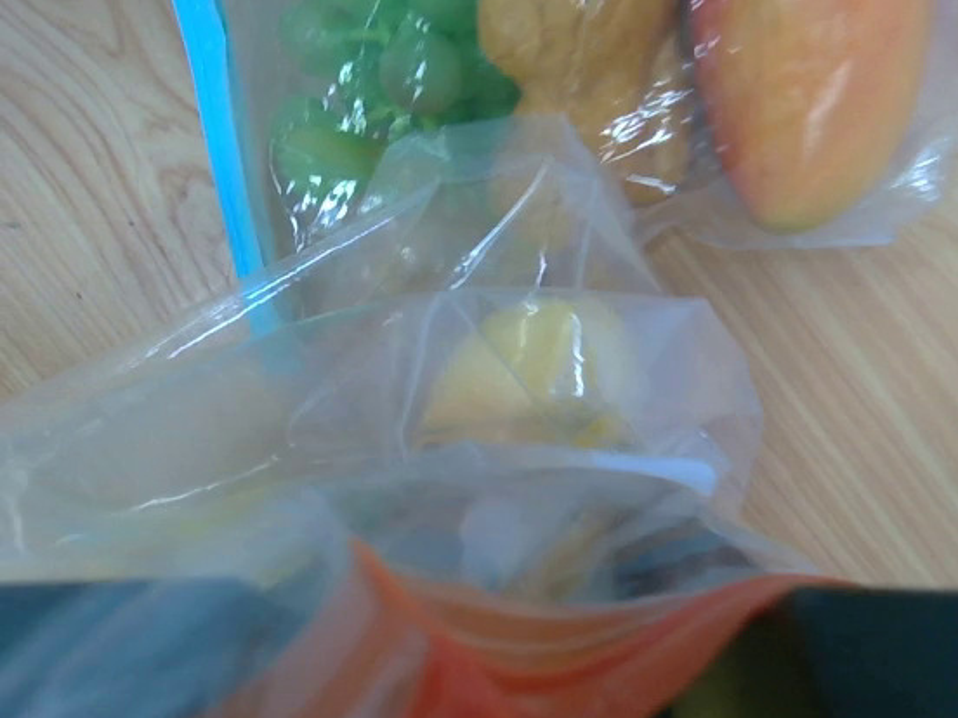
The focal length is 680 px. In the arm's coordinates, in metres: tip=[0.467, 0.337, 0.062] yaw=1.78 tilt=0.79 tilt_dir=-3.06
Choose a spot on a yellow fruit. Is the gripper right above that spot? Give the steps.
Yellow fruit: at (521, 365)
Where the gripper would land: (526, 432)
Gap right in the picture ≈ -0.004 m
Gap up in the picture ≈ 0.022 m
Picture right, in the arm's axes = (cos(yaw), sin(yaw)) = (cos(1.78), sin(1.78)) = (-0.208, 0.978)
Picture up, in the arm's axes = (-sin(yaw), cos(yaw)) = (-0.978, -0.208)
Move = gap right × picture right + gap up × picture up = -0.004 × (-0.208, 0.978) + 0.022 × (-0.978, -0.208) = (-0.021, -0.008) m
Goal = tip + move = (0.467, 0.337) + (-0.021, -0.008) = (0.446, 0.329) m
Length of the move = √((-0.021)² + (-0.008)²) = 0.022 m
Lined up (within 0.02 m)? 0.022 ≥ 0.02, so no
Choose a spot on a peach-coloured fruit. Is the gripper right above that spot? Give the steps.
Peach-coloured fruit: at (825, 80)
Where the gripper would land: (526, 432)
Gap right in the picture ≈ 0.057 m
Gap up in the picture ≈ 0.080 m
Picture right, in the arm's axes = (cos(yaw), sin(yaw)) = (cos(1.78), sin(1.78)) = (-0.208, 0.978)
Picture up, in the arm's axes = (-sin(yaw), cos(yaw)) = (-0.978, -0.208)
Move = gap right × picture right + gap up × picture up = 0.057 × (-0.208, 0.978) + 0.080 × (-0.978, -0.208) = (-0.090, 0.039) m
Goal = tip + move = (0.467, 0.337) + (-0.090, 0.039) = (0.377, 0.376) m
Length of the move = √((-0.090)² + 0.039²) = 0.098 m
Lined up (within 0.02 m)? 0.098 ≥ 0.02, so no
